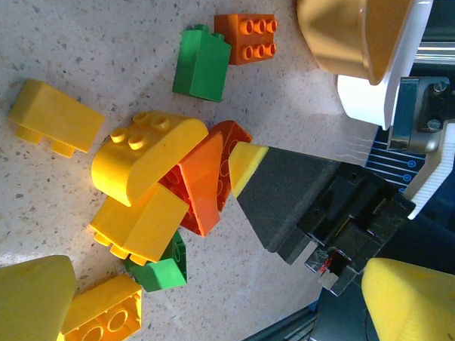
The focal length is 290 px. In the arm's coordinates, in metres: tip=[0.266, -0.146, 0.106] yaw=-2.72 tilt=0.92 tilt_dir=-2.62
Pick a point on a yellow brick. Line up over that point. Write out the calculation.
Yellow brick: at (101, 315)
Spot straight below the gripper: (68, 186)
Gap right in the picture ~ -0.005 m, ignoring height (the point only appears right of the landing spot because of the viewpoint)
Gap up in the picture ~ -0.072 m
Picture right, in the arm's axes = (cos(yaw), sin(yaw)) = (cos(-2.72), sin(-2.72)) = (-0.912, -0.409)
Picture up, in the arm's axes = (-sin(yaw), cos(yaw)) = (0.409, -0.912)
Move = gap right * picture right + gap up * picture up = -0.005 * (-0.912, -0.409) + (-0.072) * (0.409, -0.912) = (-0.025, 0.068) m
New position = tip + move = (0.266, -0.146) + (-0.025, 0.068) = (0.241, -0.078) m
Distance to move = sqrt((-0.025)**2 + 0.068**2) = 0.072 m
Lined up before moving (within 0.02 m)? 0.072 >= 0.02, so no
